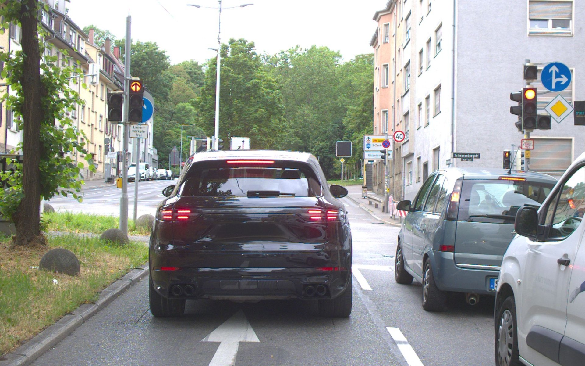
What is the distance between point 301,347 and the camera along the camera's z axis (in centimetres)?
891

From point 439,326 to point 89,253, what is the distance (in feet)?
21.0

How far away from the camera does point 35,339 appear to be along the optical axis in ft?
28.1

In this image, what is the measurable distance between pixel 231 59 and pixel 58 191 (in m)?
52.7

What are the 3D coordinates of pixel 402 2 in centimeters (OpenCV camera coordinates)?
(698, -1096, 6510)

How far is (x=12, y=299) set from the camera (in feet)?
33.3

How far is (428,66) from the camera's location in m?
53.8

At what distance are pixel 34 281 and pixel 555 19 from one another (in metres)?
33.5

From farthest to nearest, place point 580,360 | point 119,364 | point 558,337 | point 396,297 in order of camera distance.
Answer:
point 396,297 → point 119,364 → point 558,337 → point 580,360

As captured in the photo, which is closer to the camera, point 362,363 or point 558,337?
point 558,337

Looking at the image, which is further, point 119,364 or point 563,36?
point 563,36

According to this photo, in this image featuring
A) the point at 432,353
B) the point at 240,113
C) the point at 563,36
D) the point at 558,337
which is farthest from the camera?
the point at 240,113

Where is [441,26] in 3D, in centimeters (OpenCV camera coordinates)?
(702, -706, 4858)

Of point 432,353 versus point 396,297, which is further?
point 396,297

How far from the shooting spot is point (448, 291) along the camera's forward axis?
36.1ft

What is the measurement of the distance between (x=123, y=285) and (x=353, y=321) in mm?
3402

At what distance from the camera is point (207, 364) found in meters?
8.16

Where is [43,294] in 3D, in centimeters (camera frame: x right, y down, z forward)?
(-255, 118, 1077)

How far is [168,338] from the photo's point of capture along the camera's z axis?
9392 mm

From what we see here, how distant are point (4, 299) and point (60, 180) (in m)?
4.82

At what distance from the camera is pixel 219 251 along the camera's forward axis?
945cm

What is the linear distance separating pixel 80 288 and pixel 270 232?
317 centimetres

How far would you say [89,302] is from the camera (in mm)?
10694
